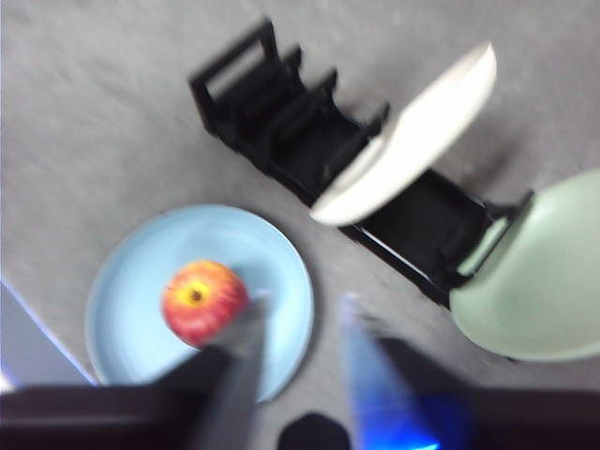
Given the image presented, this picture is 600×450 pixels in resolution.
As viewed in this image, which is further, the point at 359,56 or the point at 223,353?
the point at 359,56

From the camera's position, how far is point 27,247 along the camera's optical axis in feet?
1.406

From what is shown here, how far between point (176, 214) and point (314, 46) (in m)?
0.289

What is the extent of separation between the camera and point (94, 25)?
56.4 centimetres

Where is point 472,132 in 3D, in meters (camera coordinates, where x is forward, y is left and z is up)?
(0.492, -0.192, 0.106)

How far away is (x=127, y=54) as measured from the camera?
54.2 centimetres

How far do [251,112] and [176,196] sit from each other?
12.2cm

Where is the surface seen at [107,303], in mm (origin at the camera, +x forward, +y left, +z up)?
(394, 186, -74)

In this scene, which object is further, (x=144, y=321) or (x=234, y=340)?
(x=144, y=321)

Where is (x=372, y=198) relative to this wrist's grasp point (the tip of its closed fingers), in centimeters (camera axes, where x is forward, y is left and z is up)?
(16.4, -4.6, 4.4)

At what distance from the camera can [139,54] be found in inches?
21.33

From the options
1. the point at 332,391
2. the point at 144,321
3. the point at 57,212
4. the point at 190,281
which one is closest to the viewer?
the point at 190,281

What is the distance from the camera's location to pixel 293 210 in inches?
17.71

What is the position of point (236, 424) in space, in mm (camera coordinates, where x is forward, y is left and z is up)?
(90, 15, -43)

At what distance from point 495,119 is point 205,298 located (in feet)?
1.273

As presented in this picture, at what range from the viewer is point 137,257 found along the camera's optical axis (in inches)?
16.26

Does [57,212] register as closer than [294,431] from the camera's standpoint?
No

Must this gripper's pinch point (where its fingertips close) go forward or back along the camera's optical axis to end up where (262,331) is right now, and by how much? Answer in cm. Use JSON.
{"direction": "back", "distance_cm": 2.5}

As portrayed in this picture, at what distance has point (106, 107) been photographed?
50.6cm

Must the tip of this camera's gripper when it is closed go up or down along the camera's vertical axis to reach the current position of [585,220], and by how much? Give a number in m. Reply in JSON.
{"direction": "up", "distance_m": 0.028}

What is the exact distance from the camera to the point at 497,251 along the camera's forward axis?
0.405m

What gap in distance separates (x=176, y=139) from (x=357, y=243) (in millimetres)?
240

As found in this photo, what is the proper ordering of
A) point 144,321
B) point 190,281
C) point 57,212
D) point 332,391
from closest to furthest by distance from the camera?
1. point 190,281
2. point 332,391
3. point 144,321
4. point 57,212

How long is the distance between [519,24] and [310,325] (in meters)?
0.488

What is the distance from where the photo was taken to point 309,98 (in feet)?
1.482

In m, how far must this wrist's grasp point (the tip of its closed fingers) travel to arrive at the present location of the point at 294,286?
0.271

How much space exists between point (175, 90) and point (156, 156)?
96 millimetres
